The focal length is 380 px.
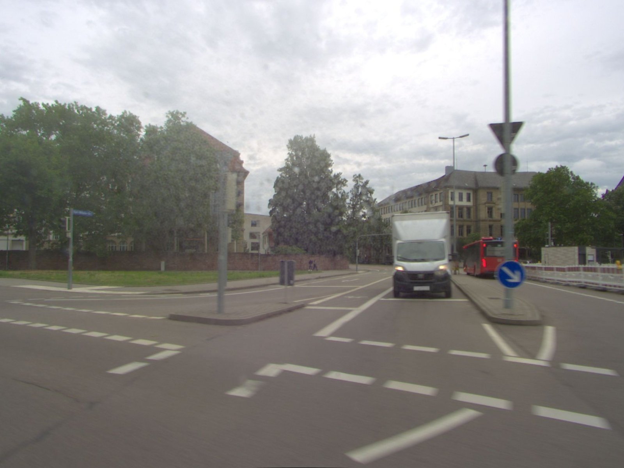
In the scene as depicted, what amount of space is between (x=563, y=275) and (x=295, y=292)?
675 inches

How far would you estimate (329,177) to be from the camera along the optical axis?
63.0 metres

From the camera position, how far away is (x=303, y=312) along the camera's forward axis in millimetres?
10182

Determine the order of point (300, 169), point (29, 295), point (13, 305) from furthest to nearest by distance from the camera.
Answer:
point (300, 169), point (29, 295), point (13, 305)

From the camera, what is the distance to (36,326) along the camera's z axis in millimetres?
7821

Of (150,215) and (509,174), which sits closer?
(509,174)

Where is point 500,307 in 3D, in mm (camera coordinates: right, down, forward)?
(4603, 1734, 9484)

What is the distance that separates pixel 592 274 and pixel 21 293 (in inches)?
1024

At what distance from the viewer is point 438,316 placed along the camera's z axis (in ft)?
30.9

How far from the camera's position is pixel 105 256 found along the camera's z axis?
45465 millimetres

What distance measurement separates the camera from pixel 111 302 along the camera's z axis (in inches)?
483

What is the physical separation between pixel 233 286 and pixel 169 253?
2997cm

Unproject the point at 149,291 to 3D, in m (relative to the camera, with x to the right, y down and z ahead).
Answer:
(-7.44, 2.53, 17.17)

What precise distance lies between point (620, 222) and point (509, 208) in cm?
8610

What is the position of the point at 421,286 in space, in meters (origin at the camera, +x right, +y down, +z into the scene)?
(3.75, 1.76, 13.30)

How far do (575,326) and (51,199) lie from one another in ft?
105

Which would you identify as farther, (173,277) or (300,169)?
(300,169)

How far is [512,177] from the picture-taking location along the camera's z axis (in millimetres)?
9660

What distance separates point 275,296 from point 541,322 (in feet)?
31.8

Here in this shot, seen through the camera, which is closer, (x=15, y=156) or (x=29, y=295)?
(x=29, y=295)

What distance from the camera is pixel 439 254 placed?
49.3 ft

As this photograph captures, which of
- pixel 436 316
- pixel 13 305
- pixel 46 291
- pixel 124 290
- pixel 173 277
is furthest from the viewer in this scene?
pixel 173 277

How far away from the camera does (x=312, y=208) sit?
66.7 metres
